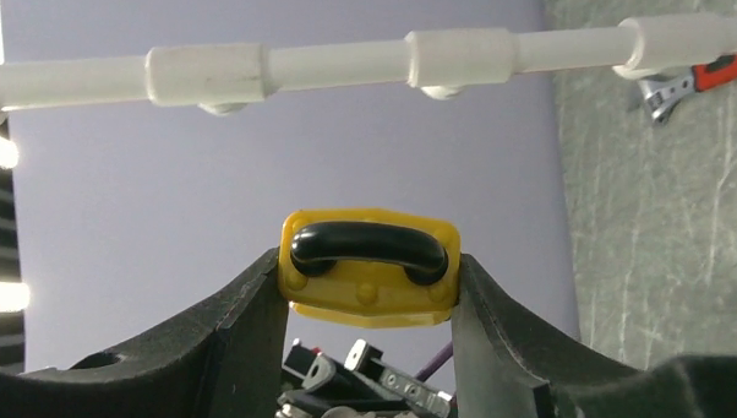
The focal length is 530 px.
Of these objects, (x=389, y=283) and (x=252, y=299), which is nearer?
(x=252, y=299)

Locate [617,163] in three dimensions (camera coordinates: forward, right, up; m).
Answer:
(0.688, 0.331, 0.060)

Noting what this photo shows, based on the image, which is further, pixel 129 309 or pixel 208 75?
pixel 129 309

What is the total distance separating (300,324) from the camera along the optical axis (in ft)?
2.80

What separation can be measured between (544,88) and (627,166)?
26.6 centimetres

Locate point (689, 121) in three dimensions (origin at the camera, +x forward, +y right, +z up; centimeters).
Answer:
(54.4, 34.2, 9.2)

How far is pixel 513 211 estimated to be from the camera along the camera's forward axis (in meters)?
0.87

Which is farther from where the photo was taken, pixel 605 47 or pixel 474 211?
pixel 474 211

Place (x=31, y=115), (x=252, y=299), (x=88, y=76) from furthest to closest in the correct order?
(x=31, y=115)
(x=88, y=76)
(x=252, y=299)

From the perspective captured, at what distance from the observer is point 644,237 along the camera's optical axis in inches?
25.27

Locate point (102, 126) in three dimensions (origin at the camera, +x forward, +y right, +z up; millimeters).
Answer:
(848, -418, 129)

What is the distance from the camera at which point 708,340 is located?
54.4 centimetres

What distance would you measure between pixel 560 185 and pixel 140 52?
2.355 ft

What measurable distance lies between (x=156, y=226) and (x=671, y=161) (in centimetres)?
73.0

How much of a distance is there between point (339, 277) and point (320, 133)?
752 millimetres

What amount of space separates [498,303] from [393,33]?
2.746 ft

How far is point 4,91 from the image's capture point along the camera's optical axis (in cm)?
29.4

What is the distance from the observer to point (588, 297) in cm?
80.2

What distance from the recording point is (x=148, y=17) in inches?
33.79

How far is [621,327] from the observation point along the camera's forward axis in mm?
712

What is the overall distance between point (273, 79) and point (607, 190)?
567mm

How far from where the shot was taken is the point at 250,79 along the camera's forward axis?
0.984ft

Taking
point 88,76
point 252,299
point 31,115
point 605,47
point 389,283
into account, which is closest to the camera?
point 252,299
